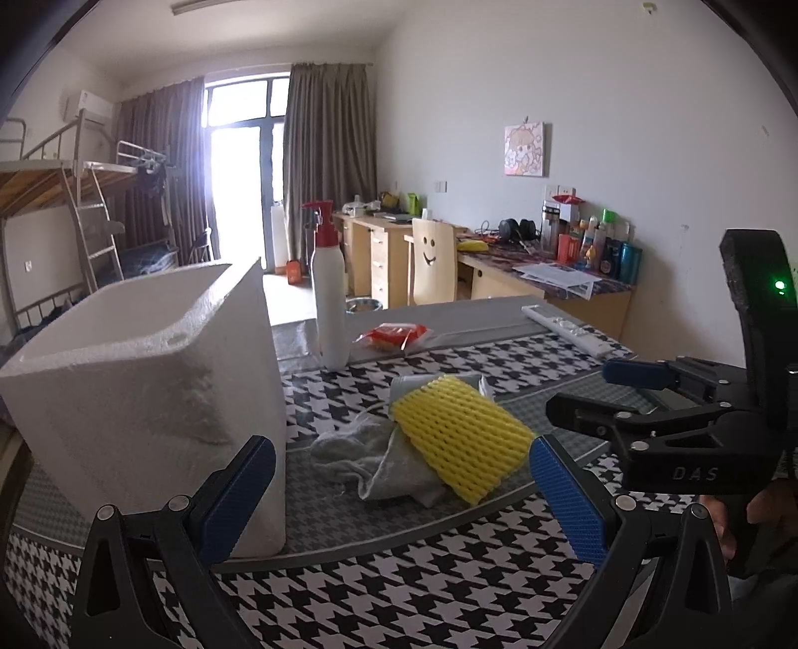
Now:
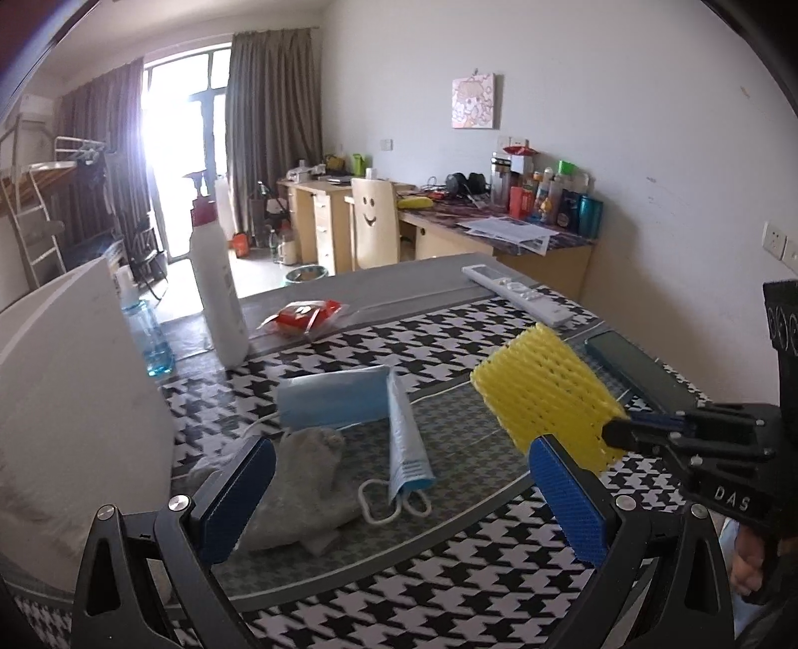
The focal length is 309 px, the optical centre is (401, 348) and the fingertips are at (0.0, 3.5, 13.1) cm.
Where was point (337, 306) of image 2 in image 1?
[424, 330]
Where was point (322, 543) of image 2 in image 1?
[431, 497]
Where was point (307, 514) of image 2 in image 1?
[425, 471]
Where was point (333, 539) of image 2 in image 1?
[440, 494]
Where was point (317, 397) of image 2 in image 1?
[426, 392]
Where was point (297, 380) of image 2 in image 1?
[408, 378]
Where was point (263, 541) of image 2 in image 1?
[389, 490]
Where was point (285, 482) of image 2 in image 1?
[406, 448]
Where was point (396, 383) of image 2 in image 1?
[485, 387]
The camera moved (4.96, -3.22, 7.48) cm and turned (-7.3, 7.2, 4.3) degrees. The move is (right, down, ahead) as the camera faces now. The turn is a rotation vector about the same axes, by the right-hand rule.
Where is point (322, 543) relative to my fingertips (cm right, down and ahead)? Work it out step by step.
Match in image 1: (431, 497)
Lens distortion: too large to triangulate
Depth by eye: about 14.9 cm
Right of the camera: about -4.6 cm
Down from the camera: about 11.4 cm
Offset = (right, down, depth) - fingertips = (-4.6, 11.4, 14.9) - (0.0, 3.5, 13.1) = (-4.6, 7.9, 1.8) cm
Is that point where the fingertips would close? no
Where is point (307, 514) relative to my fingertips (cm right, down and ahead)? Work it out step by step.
Match in image 1: (425, 471)
Lens distortion: too large to triangulate
Depth by eye: about 15.2 cm
Right of the camera: about -5.4 cm
Down from the camera: about 9.5 cm
Offset = (right, down, depth) - fingertips = (-5.4, 9.5, 15.2) - (0.0, 3.5, 13.1) = (-5.4, 6.0, 2.1) cm
Is that point where the fingertips would close? no
